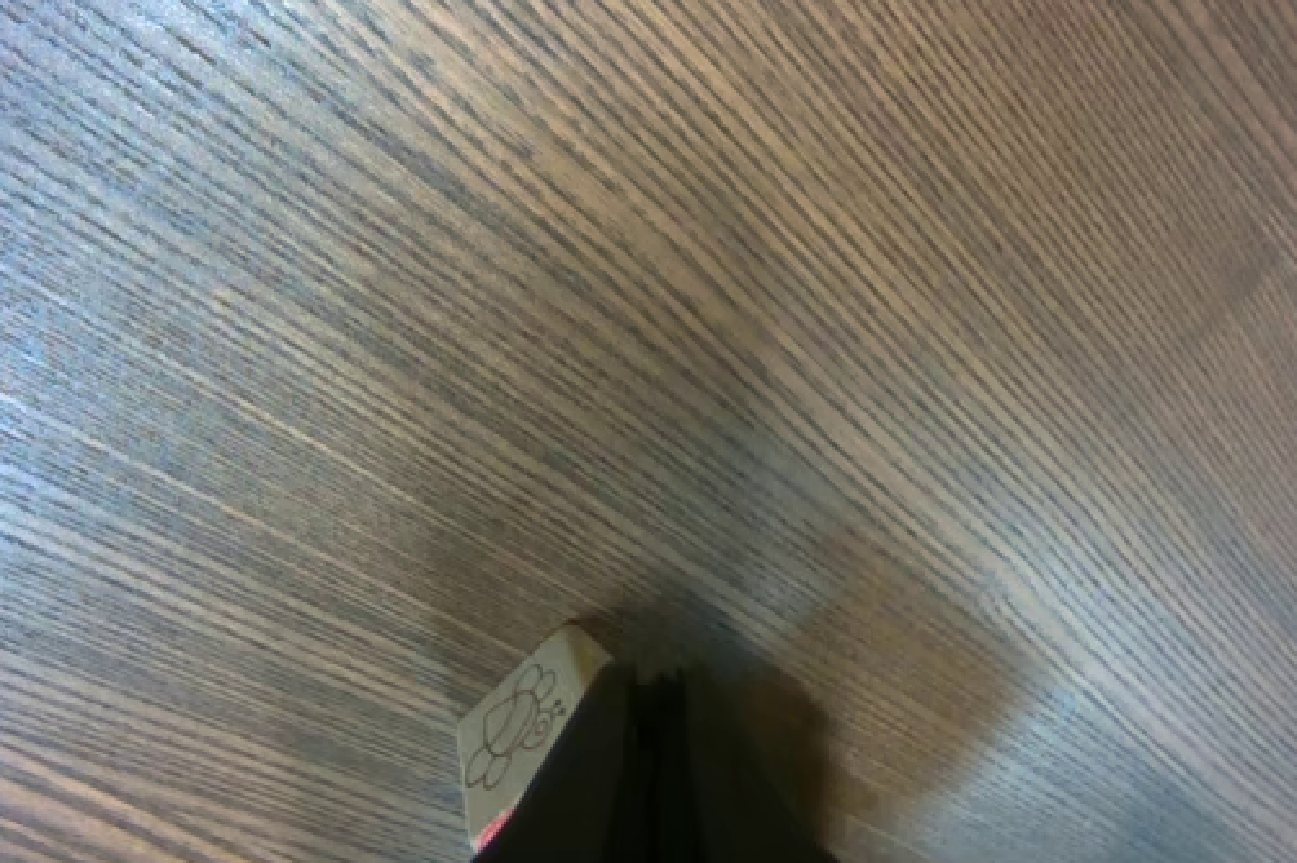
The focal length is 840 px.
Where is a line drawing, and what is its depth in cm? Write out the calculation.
Position in the image: (525, 732)
Edge pixels: (465, 783), (557, 678)
Apparent size = √((557 − 465)² + (783 − 678)²) = 140 px
Real size ≈ 2.4 cm
Depth = focal length × real size / apparent size = 840 × 2.4 / 140 = 14.4 cm
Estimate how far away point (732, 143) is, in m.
0.139
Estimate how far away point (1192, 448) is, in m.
0.191
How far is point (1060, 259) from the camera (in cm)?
16.5
